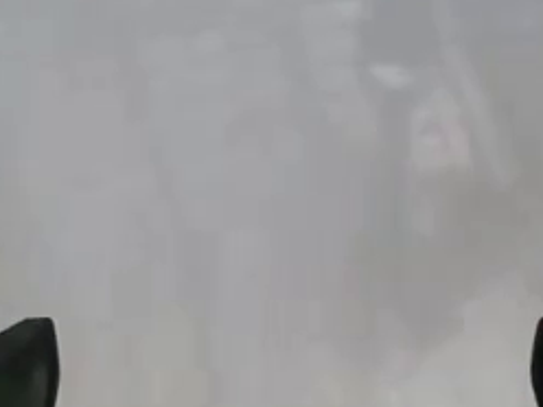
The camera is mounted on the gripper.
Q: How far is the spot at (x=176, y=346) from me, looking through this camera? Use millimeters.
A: 273 millimeters.
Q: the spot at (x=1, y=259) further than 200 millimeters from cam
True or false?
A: True.
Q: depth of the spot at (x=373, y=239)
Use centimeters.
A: 28.7 centimeters.
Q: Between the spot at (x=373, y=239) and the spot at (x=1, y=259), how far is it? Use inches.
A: 6.2 inches.
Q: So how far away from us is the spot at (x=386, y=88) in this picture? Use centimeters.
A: 32.1 centimeters.
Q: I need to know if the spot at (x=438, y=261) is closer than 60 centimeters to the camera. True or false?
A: True.
